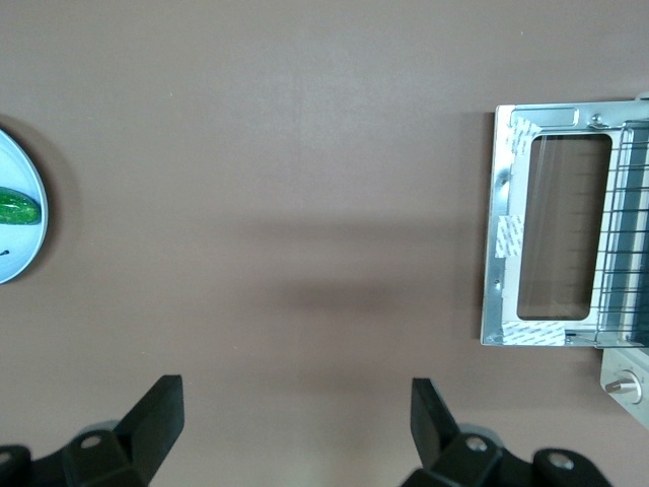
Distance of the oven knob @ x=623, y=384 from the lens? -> approximately 0.443 metres
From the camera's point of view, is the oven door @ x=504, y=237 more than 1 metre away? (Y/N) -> N
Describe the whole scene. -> A plain, slightly glossy greyish-brown surface fills most of the view, with a light blue plate holding a green vegetable-like item partly visible on the left. On the right is part of an oven-like appliance with a metal-framed window, a wire rack and a knob. Two black gripper fingers reach in from the bottom edge.
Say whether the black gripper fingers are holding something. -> No, nothing is visible between the gripper fingers.
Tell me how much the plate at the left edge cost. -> I can't tell the plate's price from the photo.
